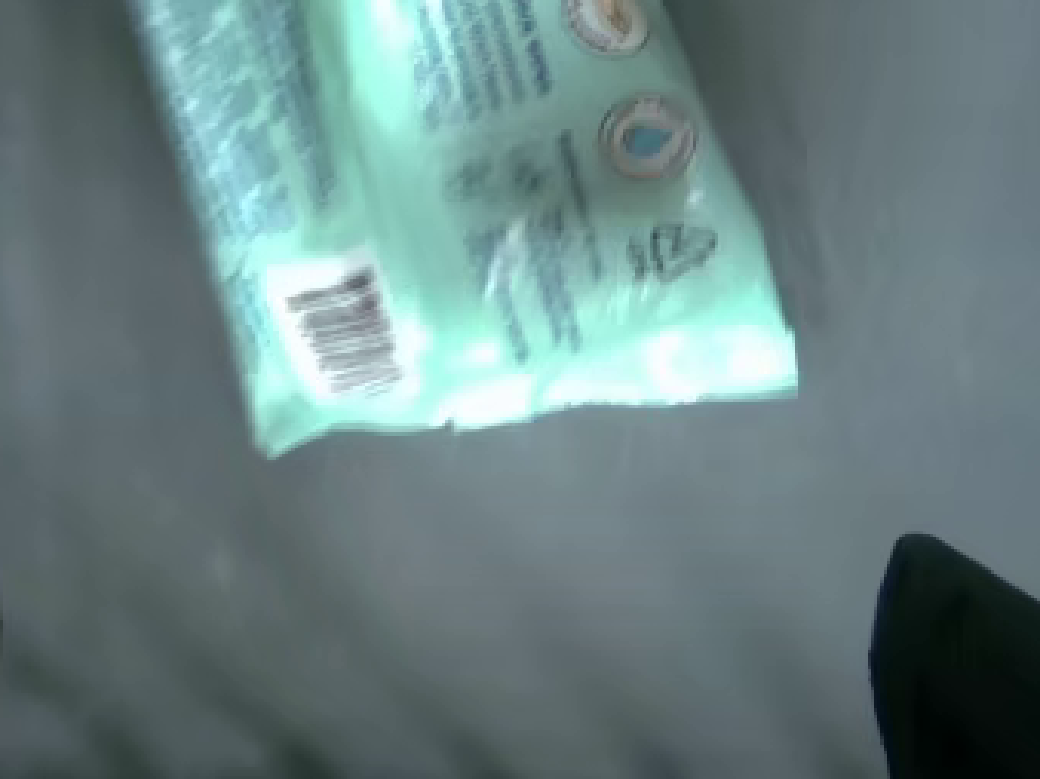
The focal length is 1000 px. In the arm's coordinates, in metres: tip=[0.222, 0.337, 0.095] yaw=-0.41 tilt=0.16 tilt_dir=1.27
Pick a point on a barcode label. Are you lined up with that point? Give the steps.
Barcode label: at (329, 295)
Spot straight below the gripper: (419, 363)
Gap right in the picture ~ -0.013 m
Gap up in the picture ~ 0.011 m
Picture right, in the arm's axes = (cos(yaw), sin(yaw)) = (cos(-0.41), sin(-0.41)) = (0.917, -0.399)
Picture up, in the arm's axes = (-sin(yaw), cos(yaw)) = (0.399, 0.917)
Move = gap right * picture right + gap up * picture up = -0.013 * (0.917, -0.399) + 0.011 * (0.399, 0.917) = (-0.008, 0.015) m
Goal = tip + move = (0.222, 0.337) + (-0.008, 0.015) = (0.214, 0.352) m
Length of the move = sqrt((-0.008)**2 + 0.015**2) = 0.017 m
Lined up (within 0.02 m)? 0.017 < 0.02, so yes
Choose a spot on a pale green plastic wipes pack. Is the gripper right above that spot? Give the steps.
Pale green plastic wipes pack: at (464, 191)
Spot straight below the gripper: (419, 363)
Gap right in the picture ~ 0.006 m
Gap up in the picture ~ 0.027 m
Picture right, in the arm's axes = (cos(yaw), sin(yaw)) = (cos(-0.41), sin(-0.41)) = (0.917, -0.399)
Picture up, in the arm's axes = (-sin(yaw), cos(yaw)) = (0.399, 0.917)
Move = gap right * picture right + gap up * picture up = 0.006 * (0.917, -0.399) + 0.027 * (0.399, 0.917) = (0.016, 0.022) m
Goal = tip + move = (0.222, 0.337) + (0.016, 0.022) = (0.238, 0.359) m
Length of the move = sqrt(0.016**2 + 0.022**2) = 0.027 m
Lined up (within 0.02 m)? 0.027 >= 0.02, so no
